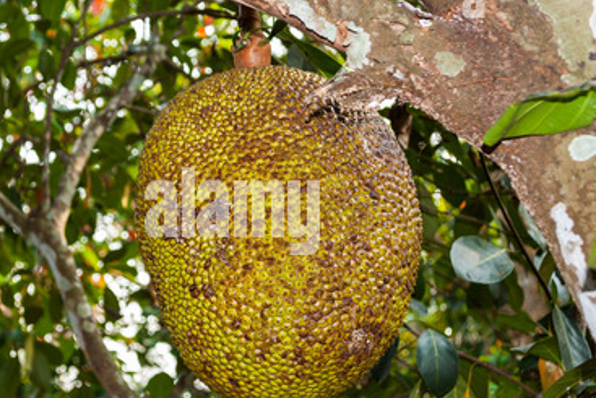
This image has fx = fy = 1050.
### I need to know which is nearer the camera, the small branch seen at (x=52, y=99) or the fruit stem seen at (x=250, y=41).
fruit stem

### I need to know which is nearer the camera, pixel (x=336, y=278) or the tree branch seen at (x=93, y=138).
pixel (x=336, y=278)

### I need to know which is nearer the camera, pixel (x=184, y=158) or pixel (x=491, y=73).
pixel (x=491, y=73)

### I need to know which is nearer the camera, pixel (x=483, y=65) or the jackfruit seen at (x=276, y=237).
pixel (x=483, y=65)

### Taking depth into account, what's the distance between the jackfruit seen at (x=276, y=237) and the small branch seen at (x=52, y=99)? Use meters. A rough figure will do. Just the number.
0.92

